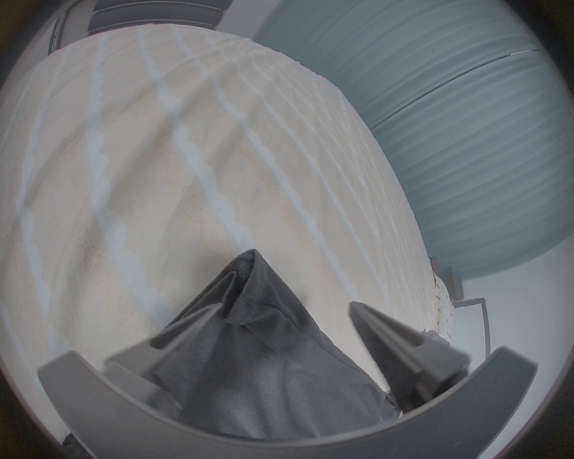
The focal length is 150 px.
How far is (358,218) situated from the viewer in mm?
251

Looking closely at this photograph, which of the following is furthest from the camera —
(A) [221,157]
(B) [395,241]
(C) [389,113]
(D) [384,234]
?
(C) [389,113]

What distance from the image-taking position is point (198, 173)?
10.9 centimetres

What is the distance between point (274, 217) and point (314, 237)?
0.172 feet

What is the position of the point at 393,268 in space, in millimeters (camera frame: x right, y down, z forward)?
(245, 88, 306)

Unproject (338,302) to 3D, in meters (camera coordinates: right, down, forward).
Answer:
(0.060, 0.084, 0.164)

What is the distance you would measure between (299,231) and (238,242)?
0.07 metres

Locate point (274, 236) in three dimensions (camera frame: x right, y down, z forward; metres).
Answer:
(-0.010, 0.006, 0.138)

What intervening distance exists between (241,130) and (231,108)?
0.131 feet

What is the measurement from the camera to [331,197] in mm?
216

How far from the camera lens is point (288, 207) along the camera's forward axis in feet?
0.52

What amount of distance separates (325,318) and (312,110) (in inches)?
15.62

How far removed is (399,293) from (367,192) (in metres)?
0.25

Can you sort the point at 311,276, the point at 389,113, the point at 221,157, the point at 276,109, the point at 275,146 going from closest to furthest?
the point at 221,157 < the point at 311,276 < the point at 275,146 < the point at 276,109 < the point at 389,113

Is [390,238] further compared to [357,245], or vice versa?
[390,238]

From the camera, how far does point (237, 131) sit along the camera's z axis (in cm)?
14.5

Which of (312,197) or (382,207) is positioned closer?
(312,197)

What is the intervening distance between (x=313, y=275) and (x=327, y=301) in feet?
0.11

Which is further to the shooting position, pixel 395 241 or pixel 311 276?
pixel 395 241

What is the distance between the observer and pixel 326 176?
0.744 ft

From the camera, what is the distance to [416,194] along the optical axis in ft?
3.35

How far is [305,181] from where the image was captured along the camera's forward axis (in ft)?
0.62

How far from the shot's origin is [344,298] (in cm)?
17.2
